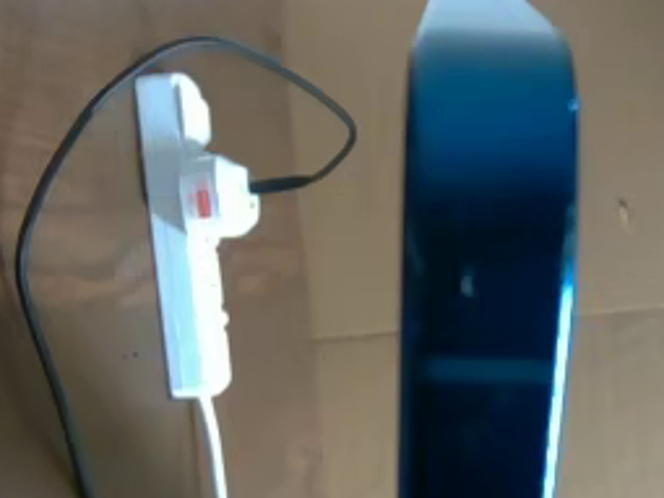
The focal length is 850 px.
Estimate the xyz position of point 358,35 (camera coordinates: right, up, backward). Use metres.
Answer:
(0.033, 0.237, -0.978)

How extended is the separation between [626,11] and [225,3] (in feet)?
1.378

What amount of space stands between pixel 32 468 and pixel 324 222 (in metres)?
0.621

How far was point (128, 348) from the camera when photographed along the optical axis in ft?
1.666

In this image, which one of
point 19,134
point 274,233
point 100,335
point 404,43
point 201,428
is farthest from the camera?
point 404,43

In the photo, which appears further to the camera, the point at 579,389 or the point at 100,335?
the point at 579,389

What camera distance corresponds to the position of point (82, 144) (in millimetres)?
487

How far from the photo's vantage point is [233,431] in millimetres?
673

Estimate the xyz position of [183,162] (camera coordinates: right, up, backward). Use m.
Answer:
(-0.090, 0.052, -0.556)

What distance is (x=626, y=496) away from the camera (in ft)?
2.929

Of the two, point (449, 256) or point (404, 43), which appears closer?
point (449, 256)

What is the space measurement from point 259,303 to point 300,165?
25.6cm

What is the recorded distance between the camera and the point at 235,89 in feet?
2.622

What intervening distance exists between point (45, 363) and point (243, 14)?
51.6cm

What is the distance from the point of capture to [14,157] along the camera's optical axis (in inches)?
16.45

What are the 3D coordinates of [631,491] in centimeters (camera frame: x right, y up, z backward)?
(33.4, -27.0, -89.1)

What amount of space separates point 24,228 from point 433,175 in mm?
387

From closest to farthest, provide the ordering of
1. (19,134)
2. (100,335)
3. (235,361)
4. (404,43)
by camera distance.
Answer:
(19,134) < (100,335) < (235,361) < (404,43)

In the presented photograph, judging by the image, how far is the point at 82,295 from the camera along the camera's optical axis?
46.4 cm

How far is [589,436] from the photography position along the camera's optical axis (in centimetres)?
90.4

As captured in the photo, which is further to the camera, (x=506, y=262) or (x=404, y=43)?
(x=404, y=43)

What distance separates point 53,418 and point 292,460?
45.6 cm

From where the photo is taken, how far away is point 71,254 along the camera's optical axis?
457mm
